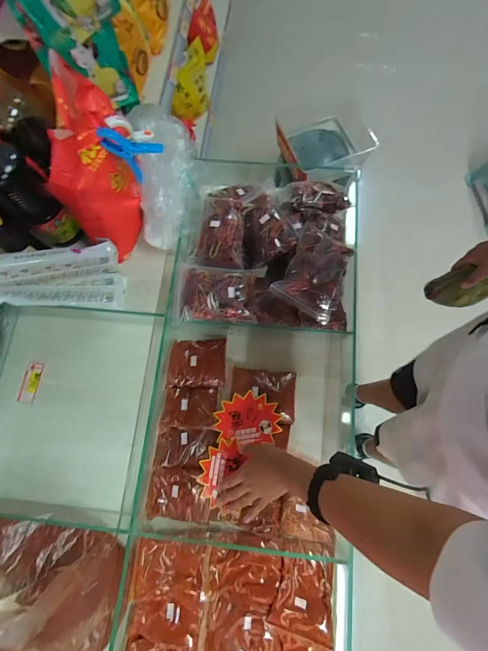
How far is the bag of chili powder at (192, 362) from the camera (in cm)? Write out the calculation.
Opposite edges: (168, 363), (225, 363)
Physical size: about 12.5 cm
Apparent size = 225 - 168 = 57 px
Focal length: about 320 px
Distance = focal length * physical size / apparent size = 320 * 12.5 / 57 = 70.2 cm
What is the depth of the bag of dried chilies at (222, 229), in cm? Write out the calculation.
Opposite edges: (219, 198), (219, 267)
Physical size: about 15.3 cm
Apparent size = 267 - 198 = 69 px
Distance = focal length * physical size / apparent size = 320 * 15.3 / 69 = 71.0 cm
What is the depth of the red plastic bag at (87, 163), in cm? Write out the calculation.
Opposite edges: (53, 52), (121, 262)
Physical size: about 45.9 cm
Apparent size = sqrt((121 - 53)^2 + (262 - 52)^2) = 221 px
Distance = focal length * physical size / apparent size = 320 * 45.9 / 221 = 66.5 cm
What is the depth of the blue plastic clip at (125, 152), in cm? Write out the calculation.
Opposite edges: (98, 128), (141, 183)
Physical size: about 13.7 cm
Apparent size = sqrt((141 - 98)^2 + (183 - 128)^2) = 70 px
Distance = focal length * physical size / apparent size = 320 * 13.7 / 70 = 62.6 cm
